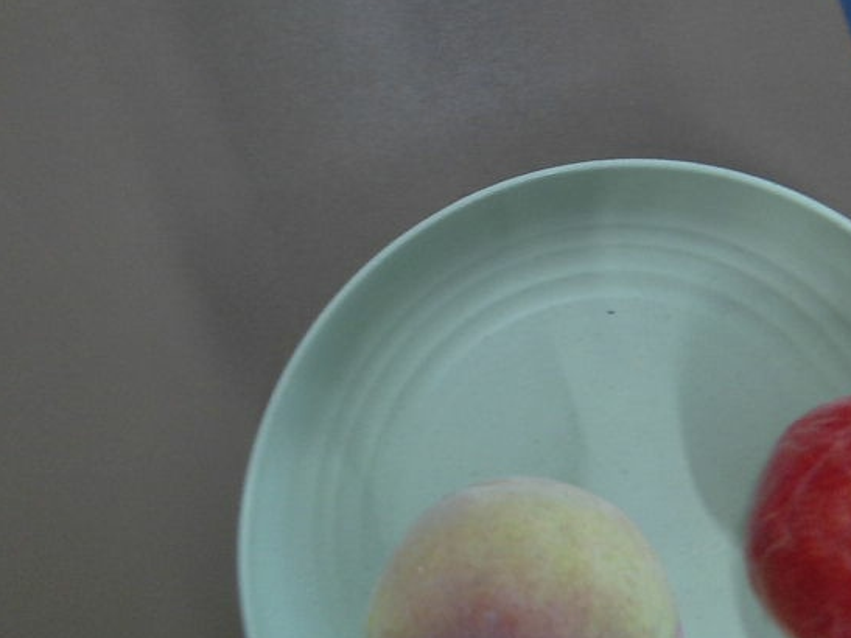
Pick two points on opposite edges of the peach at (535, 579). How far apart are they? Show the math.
Physical span: about 7.2 cm
Edges: (380, 579), (665, 579)
Apparent span = 665 - 380 = 285 px
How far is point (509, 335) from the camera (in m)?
0.234
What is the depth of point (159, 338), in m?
0.255
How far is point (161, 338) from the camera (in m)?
0.255
